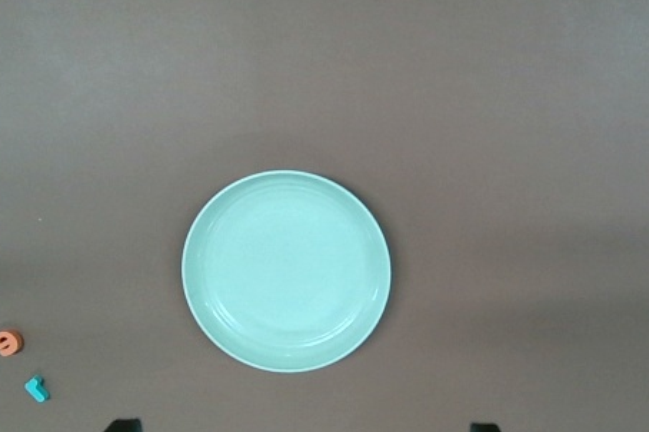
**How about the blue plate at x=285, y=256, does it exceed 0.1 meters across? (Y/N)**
Y

